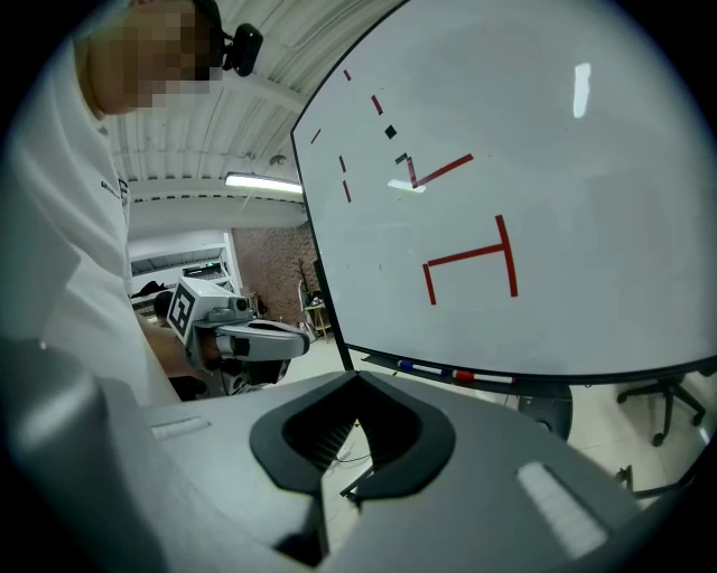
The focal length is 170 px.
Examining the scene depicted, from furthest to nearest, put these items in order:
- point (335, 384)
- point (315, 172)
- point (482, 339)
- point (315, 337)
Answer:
point (315, 337) → point (315, 172) → point (482, 339) → point (335, 384)

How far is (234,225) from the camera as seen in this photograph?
2.348 meters

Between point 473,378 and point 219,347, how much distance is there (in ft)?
1.301

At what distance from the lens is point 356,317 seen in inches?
19.42

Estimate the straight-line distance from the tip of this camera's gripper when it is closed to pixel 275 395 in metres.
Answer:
0.052

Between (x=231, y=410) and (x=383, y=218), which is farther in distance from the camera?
(x=383, y=218)

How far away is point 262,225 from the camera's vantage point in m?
2.772

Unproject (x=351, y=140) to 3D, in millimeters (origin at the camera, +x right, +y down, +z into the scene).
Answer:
(-21, -362, 344)

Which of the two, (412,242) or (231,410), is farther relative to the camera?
(412,242)

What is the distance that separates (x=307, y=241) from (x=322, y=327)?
1.733m

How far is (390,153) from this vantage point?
0.943ft

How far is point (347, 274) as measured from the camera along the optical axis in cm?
47.7

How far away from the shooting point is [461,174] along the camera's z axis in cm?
21.2

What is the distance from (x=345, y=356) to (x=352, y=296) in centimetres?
25.6

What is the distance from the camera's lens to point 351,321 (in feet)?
1.707

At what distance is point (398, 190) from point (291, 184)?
7.257 feet

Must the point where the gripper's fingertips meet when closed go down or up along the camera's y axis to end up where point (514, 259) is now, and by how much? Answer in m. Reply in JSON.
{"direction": "up", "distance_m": 0.091}

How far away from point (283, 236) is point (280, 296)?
4.959 feet

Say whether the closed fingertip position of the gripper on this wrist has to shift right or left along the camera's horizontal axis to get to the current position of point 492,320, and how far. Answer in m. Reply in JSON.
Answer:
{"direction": "right", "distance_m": 0.224}

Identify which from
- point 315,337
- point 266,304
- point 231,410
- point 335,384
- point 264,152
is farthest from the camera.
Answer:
point 266,304

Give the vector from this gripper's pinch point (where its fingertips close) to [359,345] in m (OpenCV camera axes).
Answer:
(0.005, 0.137, 0.414)

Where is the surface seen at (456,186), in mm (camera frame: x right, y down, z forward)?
(154, -158, 224)

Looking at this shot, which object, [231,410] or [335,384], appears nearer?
[231,410]

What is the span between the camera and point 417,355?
36.2 centimetres

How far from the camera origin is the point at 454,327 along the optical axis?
28.5 centimetres

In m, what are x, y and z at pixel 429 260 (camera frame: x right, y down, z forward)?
(0.128, -0.047, 0.294)

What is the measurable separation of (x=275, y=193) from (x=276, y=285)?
2.392 metres
